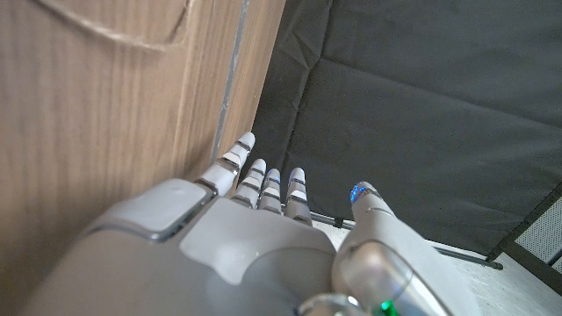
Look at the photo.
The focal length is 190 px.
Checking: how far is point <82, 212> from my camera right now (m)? Around 0.079 m.
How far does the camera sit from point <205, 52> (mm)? Around 136 mm.
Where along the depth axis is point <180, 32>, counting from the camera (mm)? Around 103 mm.
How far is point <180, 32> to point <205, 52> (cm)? Around 3.4 cm.
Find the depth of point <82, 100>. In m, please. Around 0.065 m.
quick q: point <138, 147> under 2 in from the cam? Nope.
